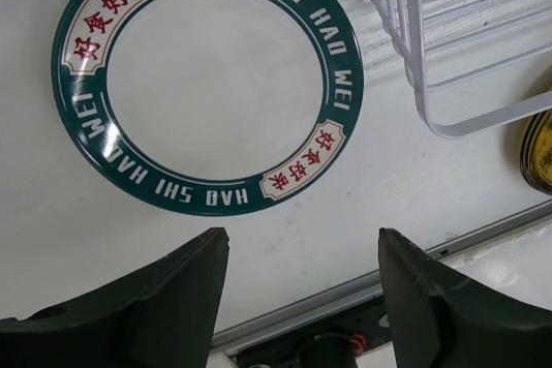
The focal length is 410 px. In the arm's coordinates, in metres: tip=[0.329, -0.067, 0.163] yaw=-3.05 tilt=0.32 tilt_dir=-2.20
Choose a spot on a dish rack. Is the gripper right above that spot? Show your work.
Dish rack: at (412, 21)
Going straight down, the gripper lands at: (259, 87)
Error right in the picture ≈ 0.049 m
Error up in the picture ≈ 0.064 m
Picture right, in the arm's axes = (cos(yaw), sin(yaw)) = (cos(-3.05), sin(-3.05)) = (-0.996, -0.091)
Picture up, in the arm's axes = (-sin(yaw), cos(yaw)) = (0.091, -0.996)
Move = error right × picture right + error up × picture up = 0.049 × (-0.996, -0.091) + 0.064 × (0.091, -0.996) = (-0.043, -0.068) m
Target = tip + move = (0.329, -0.067) + (-0.043, -0.068) = (0.286, -0.135) m
Distance to move = √((-0.043)² + (-0.068)²) = 0.080 m
Lined up (within 0.02 m)? 0.080 ≥ 0.02, so no
